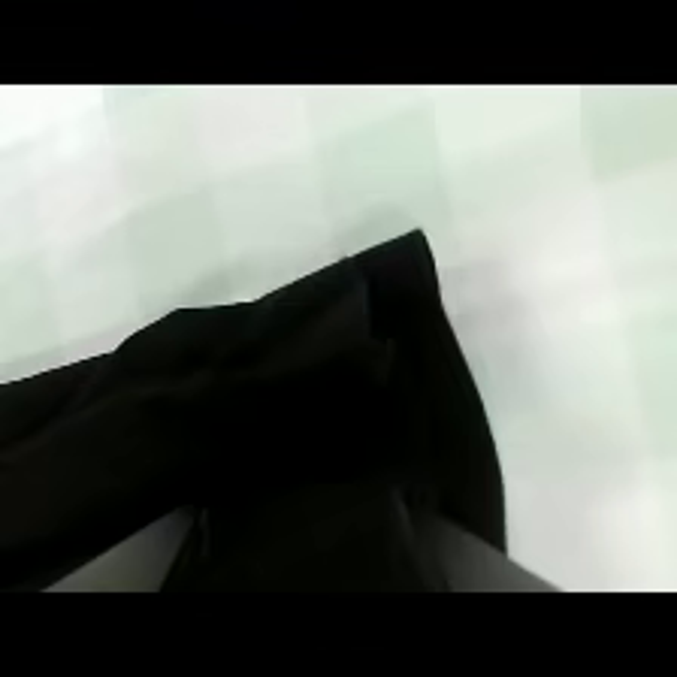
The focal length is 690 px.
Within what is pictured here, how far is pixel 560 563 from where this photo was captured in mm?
195

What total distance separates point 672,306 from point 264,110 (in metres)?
0.137

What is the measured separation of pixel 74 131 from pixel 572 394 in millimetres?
198

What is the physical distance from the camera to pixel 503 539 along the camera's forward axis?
0.664 feet

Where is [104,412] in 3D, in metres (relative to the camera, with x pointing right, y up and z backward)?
(-0.068, -0.013, -0.248)

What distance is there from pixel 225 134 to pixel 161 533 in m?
0.140

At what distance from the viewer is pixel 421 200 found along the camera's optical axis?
0.685ft

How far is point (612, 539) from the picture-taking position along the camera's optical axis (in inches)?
7.48

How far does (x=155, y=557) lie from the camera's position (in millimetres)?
145

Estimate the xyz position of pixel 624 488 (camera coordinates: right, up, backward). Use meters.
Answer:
(0.090, -0.030, -0.189)

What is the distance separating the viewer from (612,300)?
0.619 ft

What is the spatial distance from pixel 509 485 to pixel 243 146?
138 mm

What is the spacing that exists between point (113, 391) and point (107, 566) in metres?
0.117

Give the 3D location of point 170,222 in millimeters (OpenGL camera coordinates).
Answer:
(-44, 55, -246)

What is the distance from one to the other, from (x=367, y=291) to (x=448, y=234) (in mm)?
30

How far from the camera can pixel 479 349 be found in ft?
0.673

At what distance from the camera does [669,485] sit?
18.4 centimetres

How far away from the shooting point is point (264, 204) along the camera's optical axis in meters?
0.230
